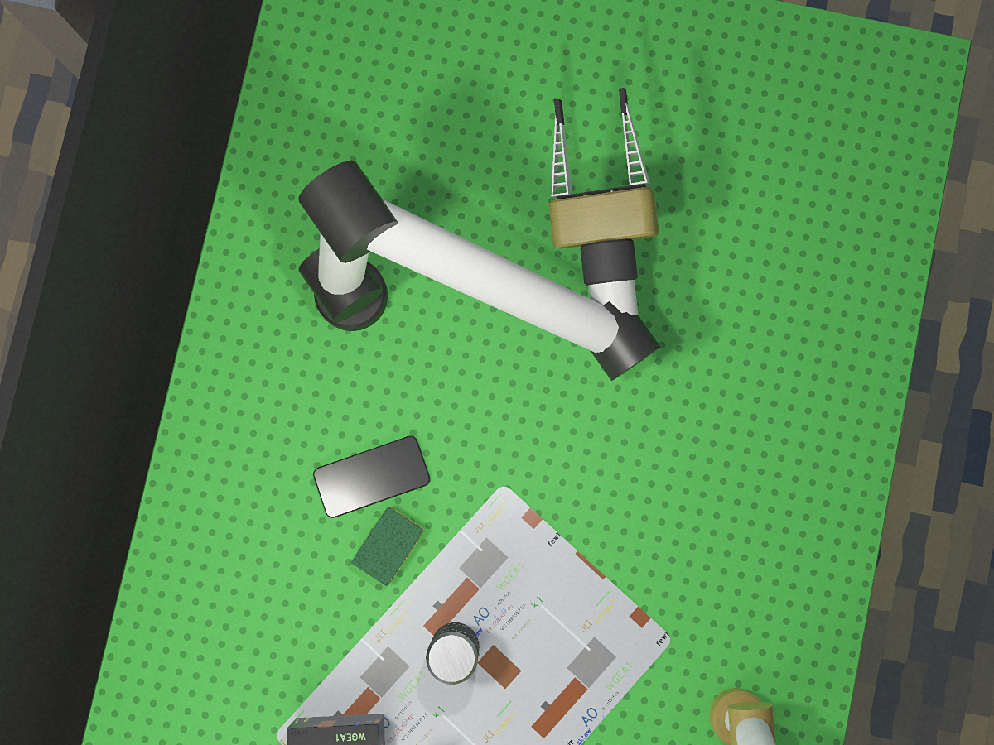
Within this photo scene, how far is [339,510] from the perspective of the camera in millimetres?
1651

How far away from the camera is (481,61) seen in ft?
5.654

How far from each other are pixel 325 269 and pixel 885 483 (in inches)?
32.51

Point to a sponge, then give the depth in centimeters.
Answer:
[388,545], 161.7 centimeters

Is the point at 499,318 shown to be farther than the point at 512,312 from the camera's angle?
Yes

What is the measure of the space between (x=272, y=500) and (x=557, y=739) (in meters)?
0.509

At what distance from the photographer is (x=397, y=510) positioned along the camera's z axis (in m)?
1.659

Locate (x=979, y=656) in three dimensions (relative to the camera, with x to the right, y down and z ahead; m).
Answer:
(0.953, 0.562, 2.365)

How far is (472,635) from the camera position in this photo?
1583 mm

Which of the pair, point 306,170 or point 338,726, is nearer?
point 338,726

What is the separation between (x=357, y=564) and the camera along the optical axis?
1615mm

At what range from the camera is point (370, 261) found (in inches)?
66.70

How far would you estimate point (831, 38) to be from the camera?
5.661ft

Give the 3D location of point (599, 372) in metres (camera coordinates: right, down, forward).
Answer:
(0.143, -0.001, 1.678)

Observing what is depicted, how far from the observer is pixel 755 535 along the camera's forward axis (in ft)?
5.426

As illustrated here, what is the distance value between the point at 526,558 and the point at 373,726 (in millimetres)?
301

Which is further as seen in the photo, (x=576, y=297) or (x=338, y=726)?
(x=338, y=726)

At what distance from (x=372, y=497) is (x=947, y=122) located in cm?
97.5
